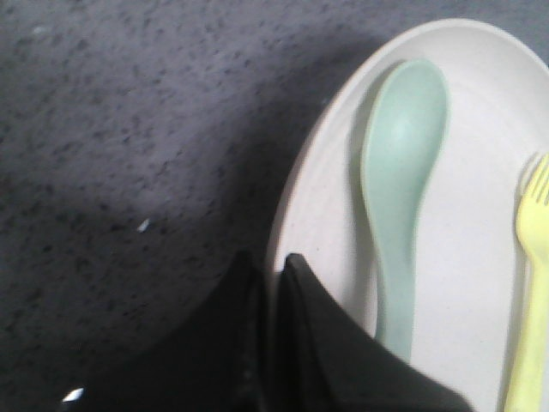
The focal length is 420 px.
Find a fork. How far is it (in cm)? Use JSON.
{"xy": [533, 216], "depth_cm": 22.6}
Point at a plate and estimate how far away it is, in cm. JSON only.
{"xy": [469, 257], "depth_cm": 20.3}
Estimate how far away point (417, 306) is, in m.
0.185
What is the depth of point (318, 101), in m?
0.189
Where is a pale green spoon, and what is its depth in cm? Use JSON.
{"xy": [407, 124], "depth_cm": 17.7}
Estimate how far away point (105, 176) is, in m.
0.135
